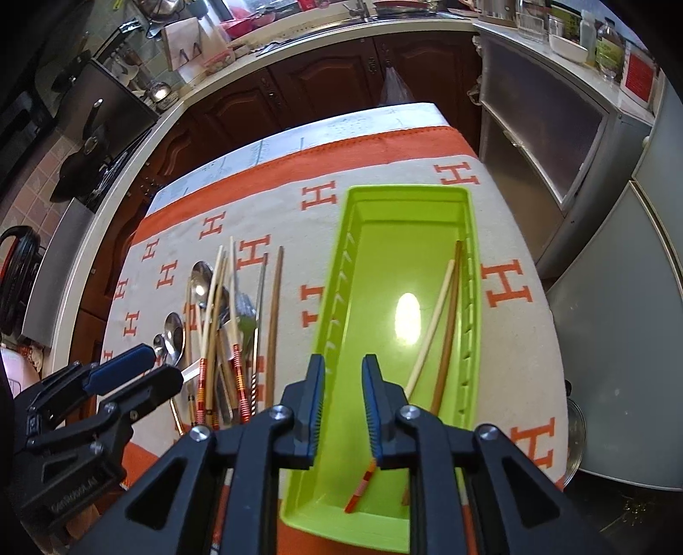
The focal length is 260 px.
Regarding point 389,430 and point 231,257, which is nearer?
point 389,430

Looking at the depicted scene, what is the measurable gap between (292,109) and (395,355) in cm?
95.6

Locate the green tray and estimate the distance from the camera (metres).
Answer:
(410, 299), 0.228 metres

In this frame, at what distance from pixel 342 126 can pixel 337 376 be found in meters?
0.400

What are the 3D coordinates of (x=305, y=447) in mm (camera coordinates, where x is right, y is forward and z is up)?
(-11, 67, -45)

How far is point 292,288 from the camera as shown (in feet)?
0.879

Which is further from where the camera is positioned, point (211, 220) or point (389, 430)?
point (211, 220)

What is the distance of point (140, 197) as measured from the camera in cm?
53.4

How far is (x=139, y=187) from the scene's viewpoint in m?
0.527

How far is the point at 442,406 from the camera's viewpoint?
183mm

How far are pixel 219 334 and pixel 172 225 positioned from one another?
0.967 ft

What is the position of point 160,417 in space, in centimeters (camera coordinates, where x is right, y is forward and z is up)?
(-23.4, 24.8, -15.9)

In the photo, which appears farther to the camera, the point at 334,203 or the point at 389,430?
the point at 334,203

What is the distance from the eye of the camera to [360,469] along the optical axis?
0.589ft

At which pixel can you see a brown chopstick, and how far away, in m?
(448, 320), 0.207 m

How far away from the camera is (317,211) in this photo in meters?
0.302

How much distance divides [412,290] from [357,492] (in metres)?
0.184

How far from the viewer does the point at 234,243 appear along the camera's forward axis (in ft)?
1.060

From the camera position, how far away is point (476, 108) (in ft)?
2.403
